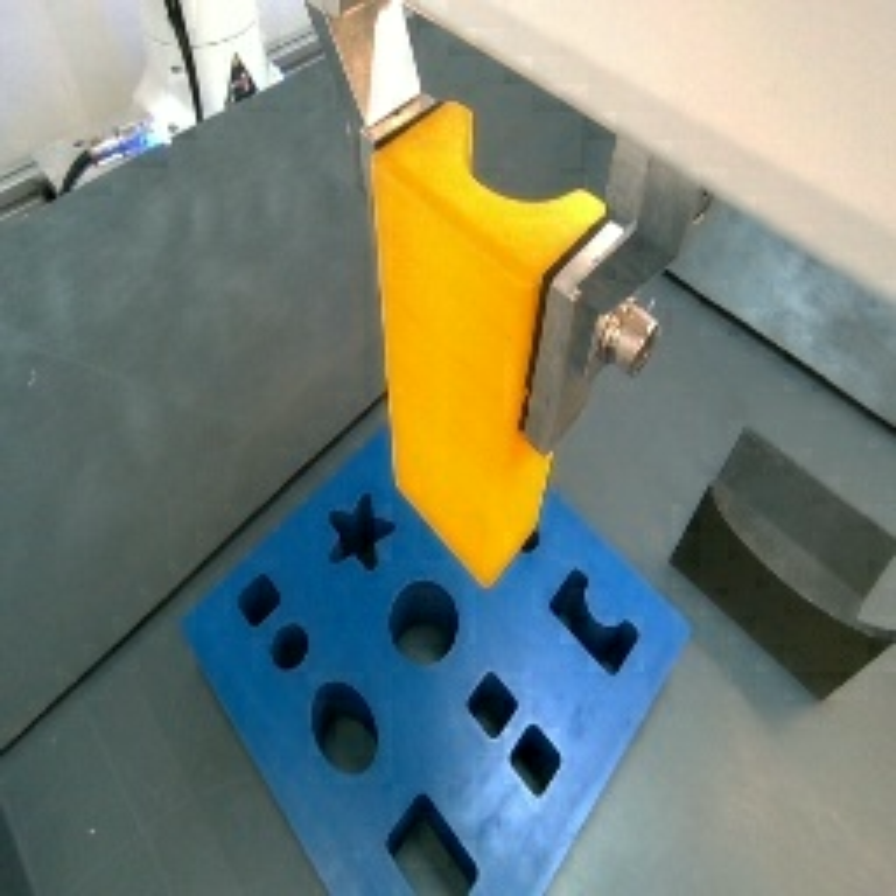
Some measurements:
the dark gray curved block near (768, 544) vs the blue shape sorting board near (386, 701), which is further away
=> the dark gray curved block
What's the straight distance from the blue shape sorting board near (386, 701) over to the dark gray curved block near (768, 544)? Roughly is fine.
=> 0.31 m
